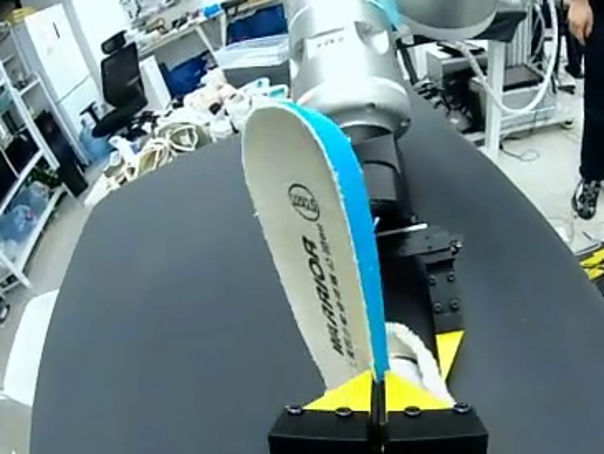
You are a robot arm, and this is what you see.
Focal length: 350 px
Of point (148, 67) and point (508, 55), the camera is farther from point (148, 67).
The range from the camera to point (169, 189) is 56.9 cm.
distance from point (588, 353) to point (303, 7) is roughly 37.8 cm
